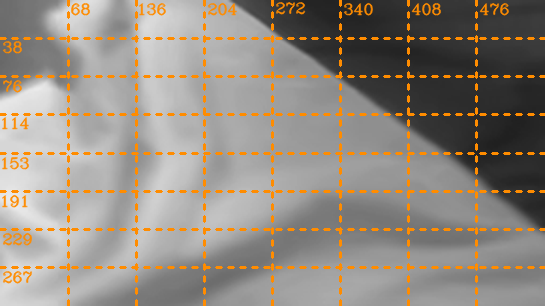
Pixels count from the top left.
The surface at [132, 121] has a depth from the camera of 0.235 m.
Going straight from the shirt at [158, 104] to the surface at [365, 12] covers 0.099 m.
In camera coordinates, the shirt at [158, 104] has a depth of 0.240 m.
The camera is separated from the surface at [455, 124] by 0.245 m.
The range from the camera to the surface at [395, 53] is 0.261 m.
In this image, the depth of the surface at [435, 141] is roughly 0.241 m.
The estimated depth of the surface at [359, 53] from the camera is 0.260 m.
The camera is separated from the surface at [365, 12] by 0.271 m.
